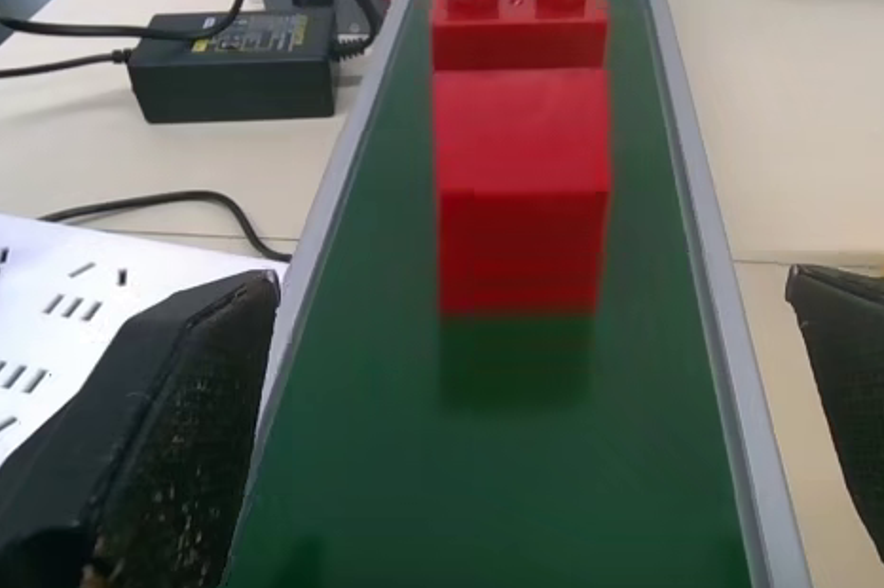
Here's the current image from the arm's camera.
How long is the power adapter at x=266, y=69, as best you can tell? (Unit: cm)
Approximately 8.6 centimeters

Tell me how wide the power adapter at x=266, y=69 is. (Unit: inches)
Approximately 1.7 inches

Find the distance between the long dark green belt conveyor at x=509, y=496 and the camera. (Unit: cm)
Approximately 12.2 centimeters

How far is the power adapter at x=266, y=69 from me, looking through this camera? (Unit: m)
Approximately 0.323 meters

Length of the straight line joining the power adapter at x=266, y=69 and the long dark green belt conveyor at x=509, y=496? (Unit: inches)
Approximately 9.8 inches

